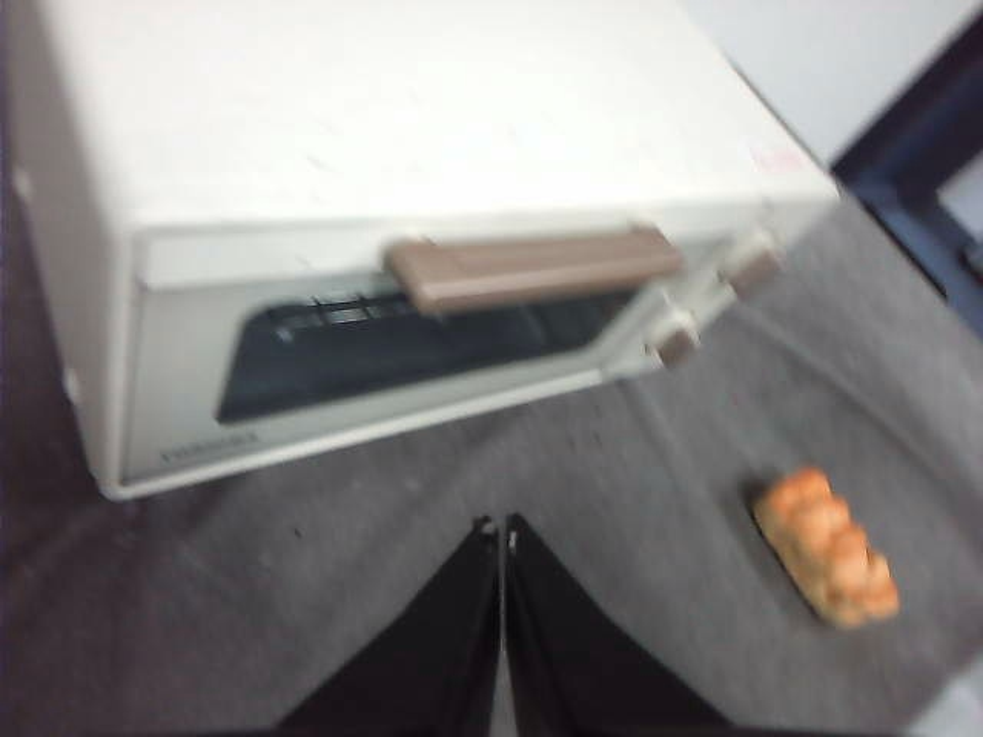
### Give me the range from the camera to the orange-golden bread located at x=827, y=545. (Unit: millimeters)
Close to 464 mm.

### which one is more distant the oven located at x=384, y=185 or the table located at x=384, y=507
I think the table.

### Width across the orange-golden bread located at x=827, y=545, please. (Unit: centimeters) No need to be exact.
Around 6 cm across.

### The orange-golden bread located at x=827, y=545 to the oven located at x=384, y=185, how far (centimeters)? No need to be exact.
~39 cm

